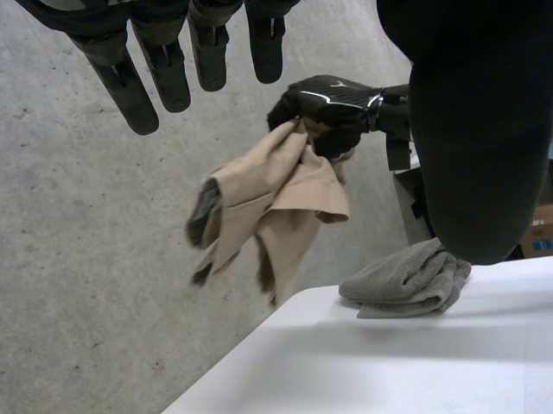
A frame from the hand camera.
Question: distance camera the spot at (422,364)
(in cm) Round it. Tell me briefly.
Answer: The depth of the spot at (422,364) is 45 cm.

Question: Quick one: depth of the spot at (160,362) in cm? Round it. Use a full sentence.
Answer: The image puts the spot at (160,362) at a depth of 63 cm.

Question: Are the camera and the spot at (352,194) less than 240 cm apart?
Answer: Yes.

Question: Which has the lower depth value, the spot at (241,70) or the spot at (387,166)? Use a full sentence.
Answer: Out of the spot at (241,70) and the spot at (387,166), closest to the camera is the spot at (241,70).

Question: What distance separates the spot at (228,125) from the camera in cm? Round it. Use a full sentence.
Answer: The distance from the camera to the spot at (228,125) is 92 cm.

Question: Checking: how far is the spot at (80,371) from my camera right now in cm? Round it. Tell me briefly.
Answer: The spot at (80,371) is at a depth of 53 cm.

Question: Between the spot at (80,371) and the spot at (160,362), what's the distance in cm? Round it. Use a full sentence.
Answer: A straight line from the spot at (80,371) to the spot at (160,362) would be 14 cm long.

